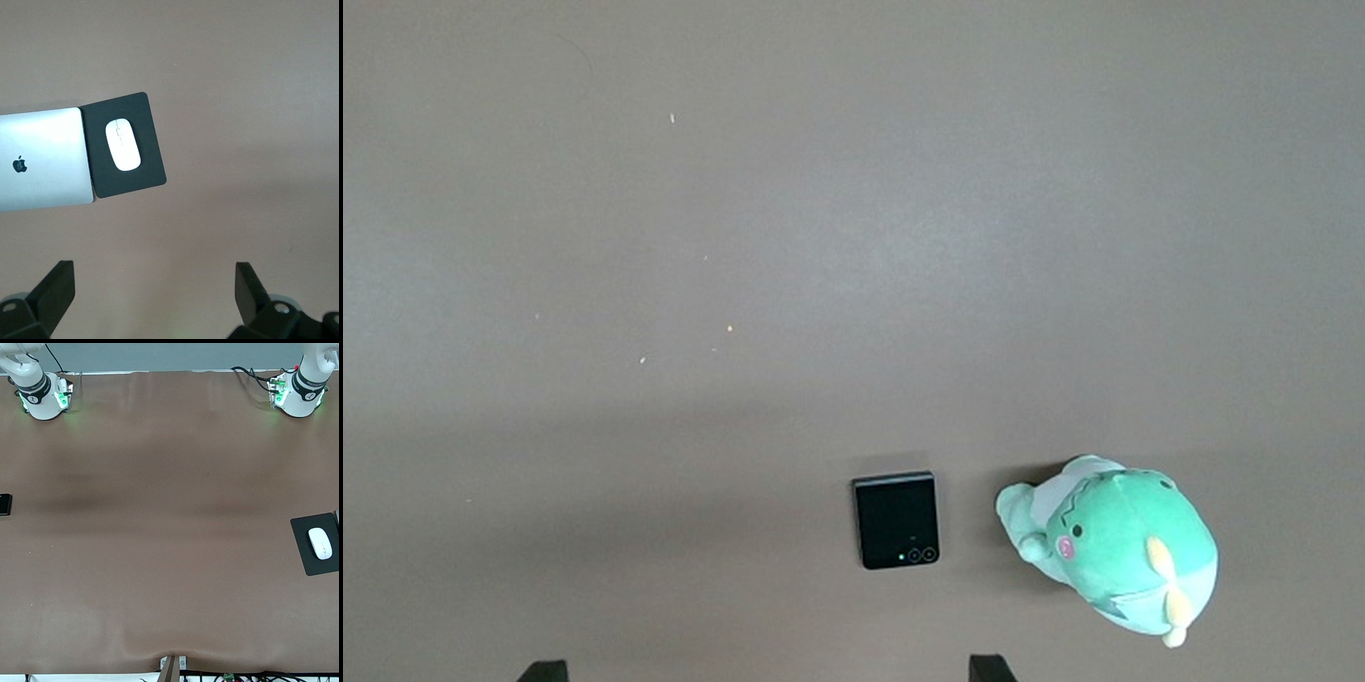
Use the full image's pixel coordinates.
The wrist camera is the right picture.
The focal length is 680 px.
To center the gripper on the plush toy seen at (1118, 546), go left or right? Right.
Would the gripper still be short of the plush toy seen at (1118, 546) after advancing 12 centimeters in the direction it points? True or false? True.
